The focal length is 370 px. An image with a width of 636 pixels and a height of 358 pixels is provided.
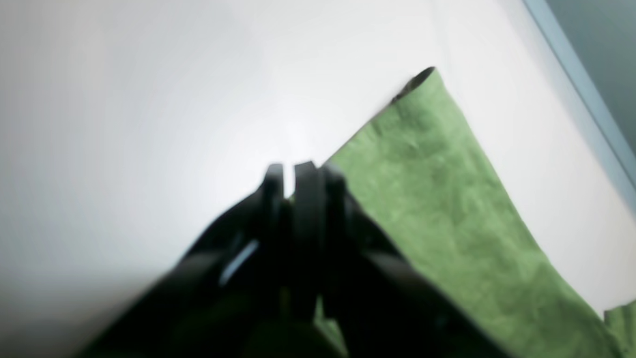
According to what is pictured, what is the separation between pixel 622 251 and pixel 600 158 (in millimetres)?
128

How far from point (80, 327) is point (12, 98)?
0.107 meters

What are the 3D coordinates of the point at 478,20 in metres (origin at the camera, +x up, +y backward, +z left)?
(0.175, -0.437, -0.176)

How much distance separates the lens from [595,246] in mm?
463

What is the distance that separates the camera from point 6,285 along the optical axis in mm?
139

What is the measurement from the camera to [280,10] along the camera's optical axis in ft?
0.887

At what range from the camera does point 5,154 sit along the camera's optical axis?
0.153 metres

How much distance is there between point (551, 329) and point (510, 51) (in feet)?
1.017

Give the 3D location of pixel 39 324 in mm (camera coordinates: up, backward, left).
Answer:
(-60, -141, 116)

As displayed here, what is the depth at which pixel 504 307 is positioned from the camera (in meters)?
0.326

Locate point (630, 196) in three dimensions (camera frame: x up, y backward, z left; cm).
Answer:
(-2.7, -57.9, -46.7)

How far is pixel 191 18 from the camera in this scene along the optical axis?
227mm

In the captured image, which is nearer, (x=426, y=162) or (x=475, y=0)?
(x=426, y=162)

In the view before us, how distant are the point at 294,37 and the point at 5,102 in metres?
0.178

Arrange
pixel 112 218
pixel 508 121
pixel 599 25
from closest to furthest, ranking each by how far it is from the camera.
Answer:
pixel 112 218 → pixel 508 121 → pixel 599 25

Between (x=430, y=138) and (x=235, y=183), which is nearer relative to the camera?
(x=235, y=183)

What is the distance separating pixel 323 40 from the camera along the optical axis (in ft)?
0.938

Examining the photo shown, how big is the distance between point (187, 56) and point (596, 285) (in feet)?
1.637

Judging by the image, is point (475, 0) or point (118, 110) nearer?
point (118, 110)

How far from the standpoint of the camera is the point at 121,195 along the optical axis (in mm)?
174

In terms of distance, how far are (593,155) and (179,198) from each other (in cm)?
55.7

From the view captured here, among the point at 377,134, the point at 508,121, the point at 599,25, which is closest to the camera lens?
the point at 377,134

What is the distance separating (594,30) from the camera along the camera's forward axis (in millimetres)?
559
